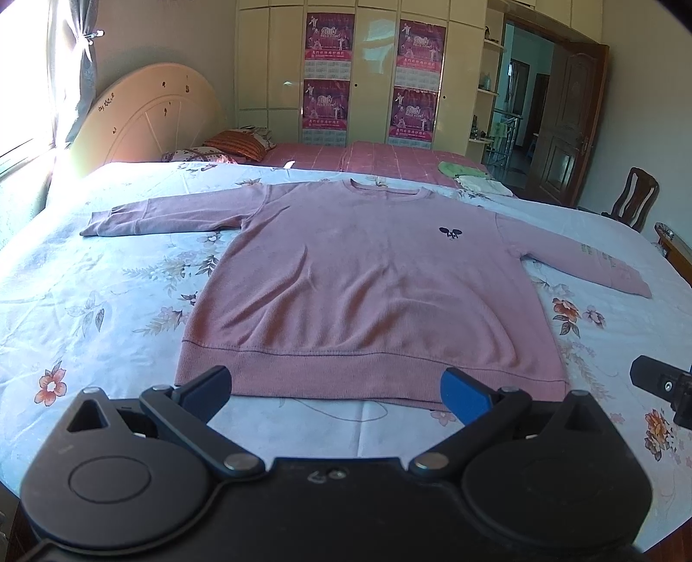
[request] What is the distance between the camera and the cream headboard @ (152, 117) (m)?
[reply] About 1.191 m.
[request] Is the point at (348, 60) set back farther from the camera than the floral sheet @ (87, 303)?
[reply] Yes
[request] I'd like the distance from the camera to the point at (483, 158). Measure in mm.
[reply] The depth is 3033 mm.
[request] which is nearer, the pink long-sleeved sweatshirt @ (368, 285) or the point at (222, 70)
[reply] It's the pink long-sleeved sweatshirt @ (368, 285).
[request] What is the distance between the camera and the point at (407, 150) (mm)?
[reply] Approximately 1990 mm.
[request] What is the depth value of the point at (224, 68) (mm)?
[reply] 1879 mm or so.
